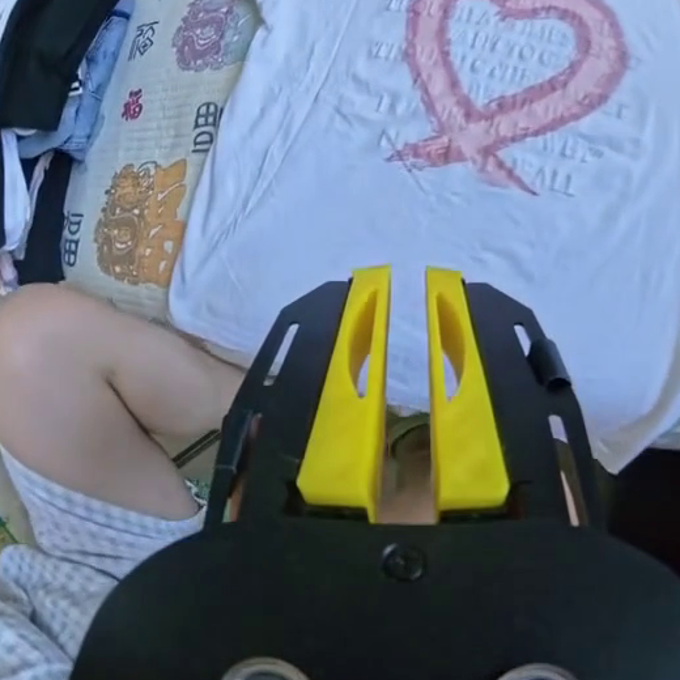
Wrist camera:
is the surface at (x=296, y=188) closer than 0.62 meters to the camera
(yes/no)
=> Yes
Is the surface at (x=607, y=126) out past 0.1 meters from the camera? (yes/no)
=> Yes
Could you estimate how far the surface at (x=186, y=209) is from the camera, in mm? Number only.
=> 437
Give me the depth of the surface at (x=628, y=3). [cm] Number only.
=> 20.6
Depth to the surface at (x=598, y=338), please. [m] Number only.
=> 0.309
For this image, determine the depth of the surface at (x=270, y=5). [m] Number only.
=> 0.351
